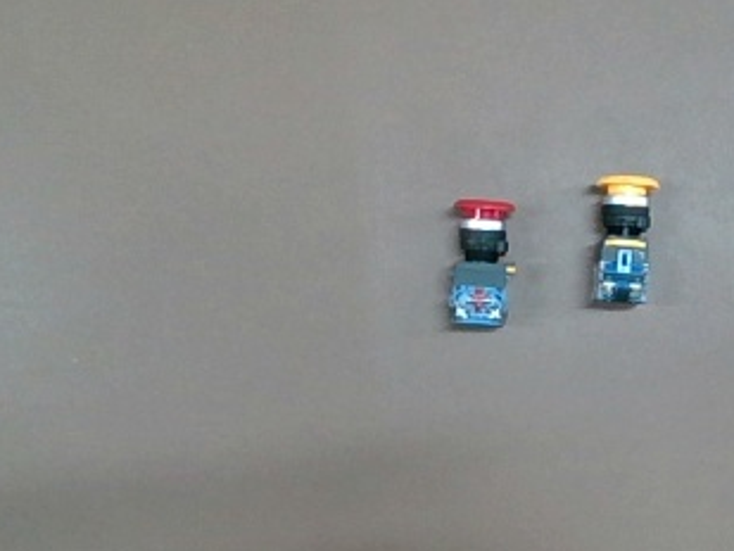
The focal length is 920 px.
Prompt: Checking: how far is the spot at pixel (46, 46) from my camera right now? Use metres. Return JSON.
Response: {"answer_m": 0.638}

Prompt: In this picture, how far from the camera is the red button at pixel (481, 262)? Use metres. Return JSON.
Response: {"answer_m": 0.575}

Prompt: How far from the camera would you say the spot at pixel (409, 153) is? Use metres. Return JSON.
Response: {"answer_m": 0.601}

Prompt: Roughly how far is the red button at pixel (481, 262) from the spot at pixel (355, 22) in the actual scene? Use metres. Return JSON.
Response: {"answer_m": 0.174}

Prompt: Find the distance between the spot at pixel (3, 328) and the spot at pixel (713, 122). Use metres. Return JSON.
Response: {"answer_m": 0.480}

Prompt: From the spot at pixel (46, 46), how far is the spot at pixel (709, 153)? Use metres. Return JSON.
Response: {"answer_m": 0.431}

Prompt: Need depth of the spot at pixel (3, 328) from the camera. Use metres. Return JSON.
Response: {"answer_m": 0.635}

